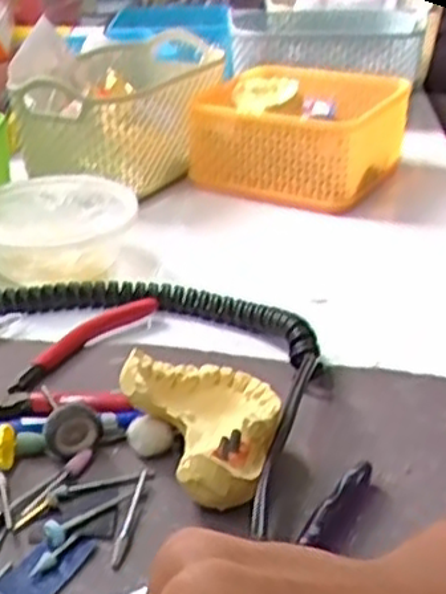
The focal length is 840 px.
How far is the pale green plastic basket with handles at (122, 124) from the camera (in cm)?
66.3
